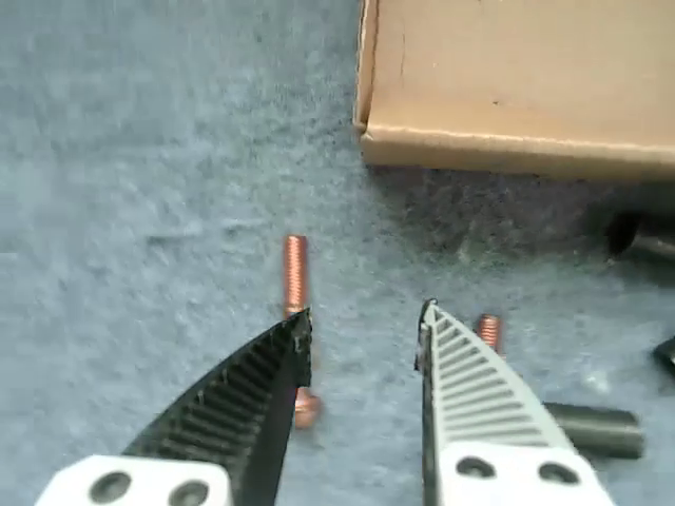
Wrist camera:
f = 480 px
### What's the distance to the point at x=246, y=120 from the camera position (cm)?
19.7

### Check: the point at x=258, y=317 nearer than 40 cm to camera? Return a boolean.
True

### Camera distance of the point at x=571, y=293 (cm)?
18.5

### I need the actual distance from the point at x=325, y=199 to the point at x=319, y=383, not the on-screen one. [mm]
76

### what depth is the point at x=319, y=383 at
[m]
0.199

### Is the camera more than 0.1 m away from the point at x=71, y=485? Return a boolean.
False

